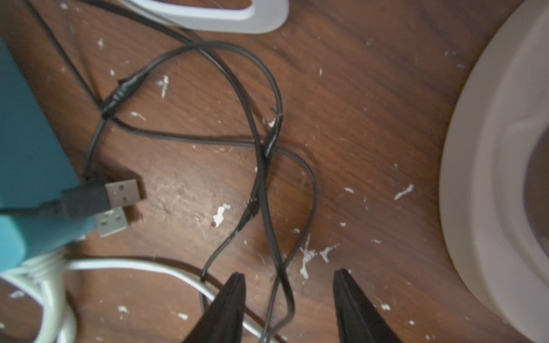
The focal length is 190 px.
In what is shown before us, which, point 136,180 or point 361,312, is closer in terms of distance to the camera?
point 361,312

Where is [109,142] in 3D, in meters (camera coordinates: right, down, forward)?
(-0.091, -0.015, 0.103)

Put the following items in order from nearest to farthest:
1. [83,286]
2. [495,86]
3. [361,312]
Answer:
[361,312], [495,86], [83,286]

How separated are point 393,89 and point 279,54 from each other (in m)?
0.063

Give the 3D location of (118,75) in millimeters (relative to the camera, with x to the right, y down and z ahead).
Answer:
(-82, -47, 99)

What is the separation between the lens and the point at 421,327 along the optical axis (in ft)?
0.413

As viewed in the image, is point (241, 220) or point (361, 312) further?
point (241, 220)

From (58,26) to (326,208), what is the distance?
16.3 cm

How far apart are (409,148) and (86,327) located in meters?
0.219

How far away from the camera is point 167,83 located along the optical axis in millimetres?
100

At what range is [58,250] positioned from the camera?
10.3cm

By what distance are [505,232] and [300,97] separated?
0.396 ft

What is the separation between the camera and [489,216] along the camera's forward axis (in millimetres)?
95

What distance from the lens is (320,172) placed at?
0.357ft

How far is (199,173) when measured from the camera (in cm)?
10.7

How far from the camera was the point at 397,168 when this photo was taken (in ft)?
0.359

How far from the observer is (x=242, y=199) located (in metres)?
0.110

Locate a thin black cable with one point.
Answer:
(261,166)
